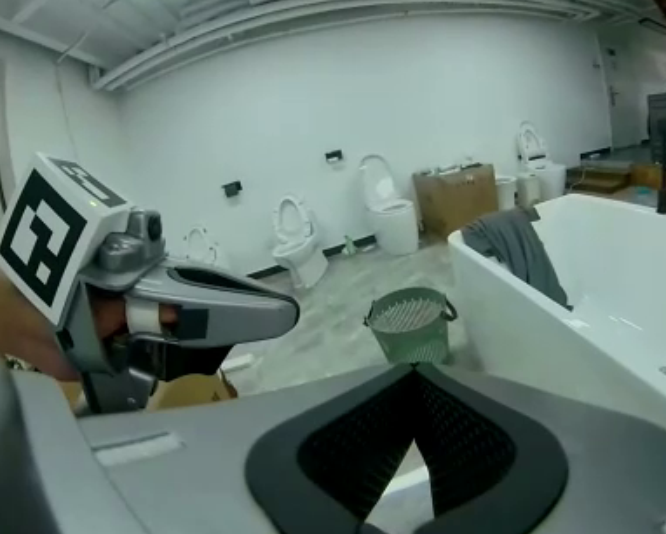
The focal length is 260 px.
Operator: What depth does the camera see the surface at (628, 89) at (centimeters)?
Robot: Roughly 202.0 cm
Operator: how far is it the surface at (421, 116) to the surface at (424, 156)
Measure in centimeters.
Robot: Roughly 46.0 cm
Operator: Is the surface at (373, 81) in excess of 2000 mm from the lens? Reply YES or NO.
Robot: YES
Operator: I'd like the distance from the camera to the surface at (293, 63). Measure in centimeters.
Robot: Roughly 240.3 cm
